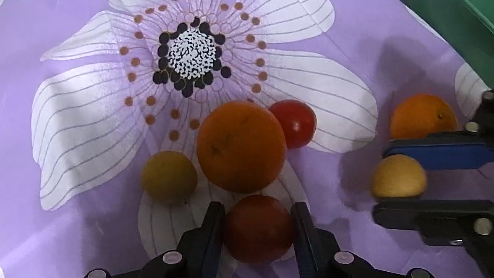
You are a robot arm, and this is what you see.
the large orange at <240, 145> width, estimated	3.9 cm
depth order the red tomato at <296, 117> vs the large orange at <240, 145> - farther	the red tomato
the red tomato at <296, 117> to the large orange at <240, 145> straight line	4.0 cm
